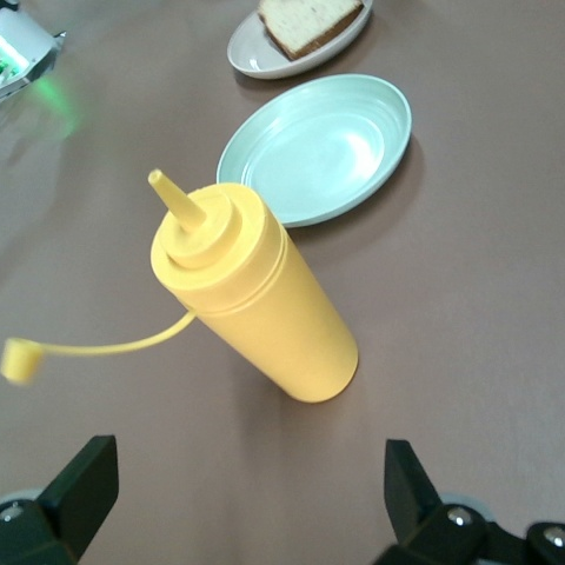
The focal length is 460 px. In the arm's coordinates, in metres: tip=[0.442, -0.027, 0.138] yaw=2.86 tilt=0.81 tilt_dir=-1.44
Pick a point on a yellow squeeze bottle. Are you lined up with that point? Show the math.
Yellow squeeze bottle: pixel (226, 258)
Where the gripper would land, going straight down: (361, 508)
Offset right in the picture ≈ -0.007 m
Offset up in the picture ≈ 0.077 m
Picture right, in the arm's axes = (cos(yaw), sin(yaw)) = (cos(2.86), sin(2.86)) = (-0.961, 0.278)
Picture up, in the arm's axes = (-sin(yaw), cos(yaw)) = (-0.278, -0.961)
Move = offset right × picture right + offset up × picture up = -0.007 × (-0.961, 0.278) + 0.077 × (-0.278, -0.961) = (-0.015, -0.076) m
Goal = tip + move = (0.442, -0.027) + (-0.015, -0.076) = (0.427, -0.103) m
Distance to move = √((-0.015)² + (-0.076)²) = 0.077 m
Lined up (within 0.02 m)? 0.077 ≥ 0.02, so no
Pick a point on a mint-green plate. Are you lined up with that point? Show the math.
Mint-green plate: pixel (318, 150)
Where the gripper would land, going straight down: (361, 508)
Offset right in the picture ≈ -0.006 m
Offset up in the picture ≈ 0.327 m
Picture right, in the arm's axes = (cos(yaw), sin(yaw)) = (cos(2.86), sin(2.86)) = (-0.961, 0.278)
Picture up, in the arm's axes = (-sin(yaw), cos(yaw)) = (-0.278, -0.961)
Move = offset right × picture right + offset up × picture up = -0.006 × (-0.961, 0.278) + 0.327 × (-0.278, -0.961) = (-0.085, -0.316) m
Goal = tip + move = (0.442, -0.027) + (-0.085, -0.316) = (0.357, -0.343) m
Distance to move = √((-0.085)² + (-0.316)²) = 0.327 m
Lined up (within 0.02 m)? 0.327 ≥ 0.02, so no
